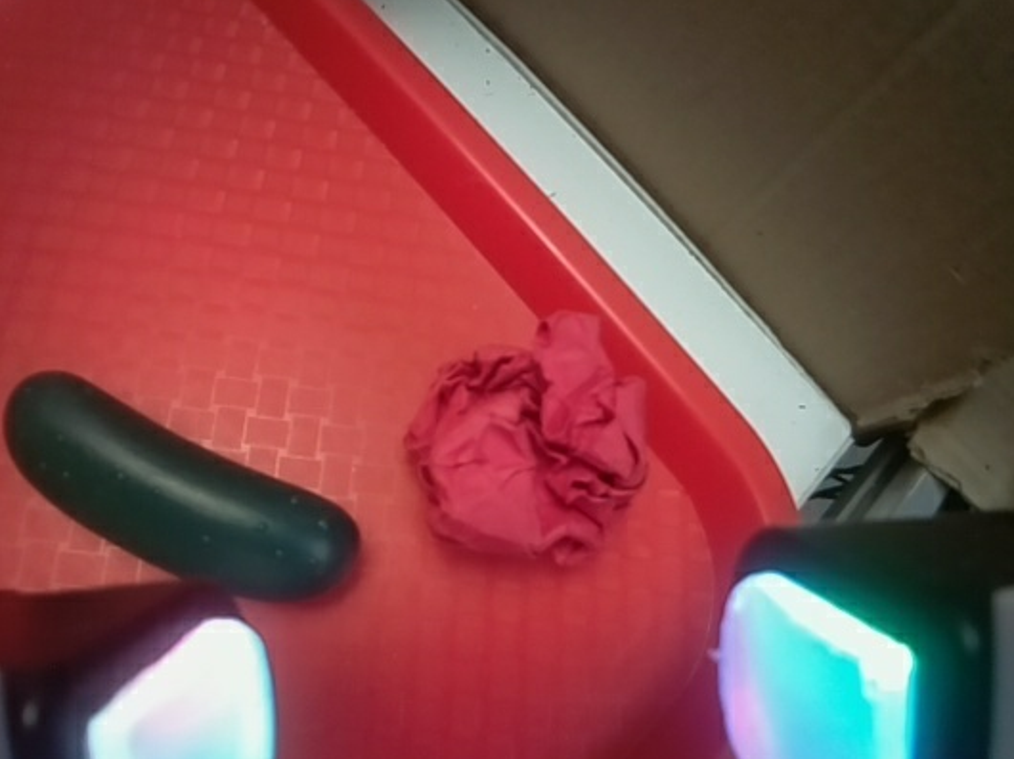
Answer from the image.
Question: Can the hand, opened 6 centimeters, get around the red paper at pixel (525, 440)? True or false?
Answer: true

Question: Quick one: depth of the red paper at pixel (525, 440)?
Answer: roughly 12.6 centimeters

